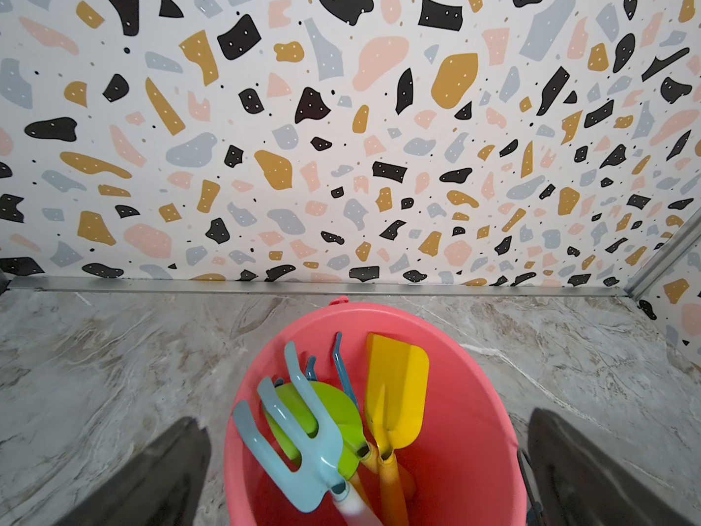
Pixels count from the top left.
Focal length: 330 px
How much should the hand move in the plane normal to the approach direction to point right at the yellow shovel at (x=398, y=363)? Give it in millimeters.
Move 26 mm to the right and 126 mm down.
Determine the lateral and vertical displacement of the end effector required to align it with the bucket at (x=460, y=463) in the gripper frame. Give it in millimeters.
Aligning the claw with the bucket at (x=460, y=463) in the gripper frame takes 82 mm to the right and 207 mm down.
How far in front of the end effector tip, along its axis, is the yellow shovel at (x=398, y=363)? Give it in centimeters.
About 14.7 cm, forward only.
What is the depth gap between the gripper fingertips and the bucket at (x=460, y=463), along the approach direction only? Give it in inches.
Still 4.6 in.
